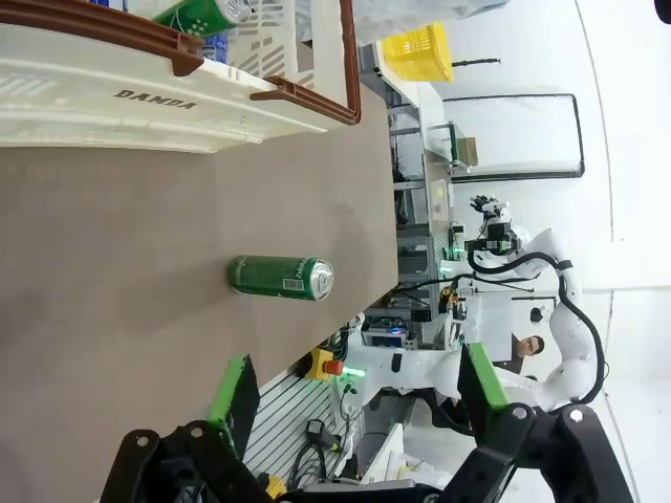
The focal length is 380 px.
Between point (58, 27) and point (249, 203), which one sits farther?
point (249, 203)

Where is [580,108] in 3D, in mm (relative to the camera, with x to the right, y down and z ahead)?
(2705, -1658, 3386)

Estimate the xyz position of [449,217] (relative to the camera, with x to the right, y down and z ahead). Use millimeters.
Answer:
(933, -334, 3050)

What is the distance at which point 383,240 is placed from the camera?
1070 millimetres

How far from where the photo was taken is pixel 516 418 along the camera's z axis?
9.5 centimetres

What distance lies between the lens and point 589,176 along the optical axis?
346.7cm

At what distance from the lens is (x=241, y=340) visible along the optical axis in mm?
519

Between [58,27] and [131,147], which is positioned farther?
[131,147]

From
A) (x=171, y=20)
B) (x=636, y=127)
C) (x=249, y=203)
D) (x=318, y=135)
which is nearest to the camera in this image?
(x=171, y=20)

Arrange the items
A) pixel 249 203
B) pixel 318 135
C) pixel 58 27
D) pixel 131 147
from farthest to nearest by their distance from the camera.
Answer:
pixel 318 135
pixel 249 203
pixel 131 147
pixel 58 27

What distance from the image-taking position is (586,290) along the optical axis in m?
3.608

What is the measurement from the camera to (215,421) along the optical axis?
0.352ft

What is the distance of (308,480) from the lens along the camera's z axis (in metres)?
0.920

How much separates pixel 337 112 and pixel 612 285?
14.427 feet

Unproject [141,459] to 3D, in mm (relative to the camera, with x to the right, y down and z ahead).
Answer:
(-55, 57, 87)

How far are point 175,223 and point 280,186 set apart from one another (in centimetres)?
23.4

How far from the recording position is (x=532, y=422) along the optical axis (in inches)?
3.68

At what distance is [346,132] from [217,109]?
2.068ft

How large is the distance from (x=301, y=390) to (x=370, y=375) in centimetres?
23.3

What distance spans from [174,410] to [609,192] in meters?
4.450

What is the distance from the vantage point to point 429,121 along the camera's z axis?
8.952 ft

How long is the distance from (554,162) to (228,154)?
4160mm
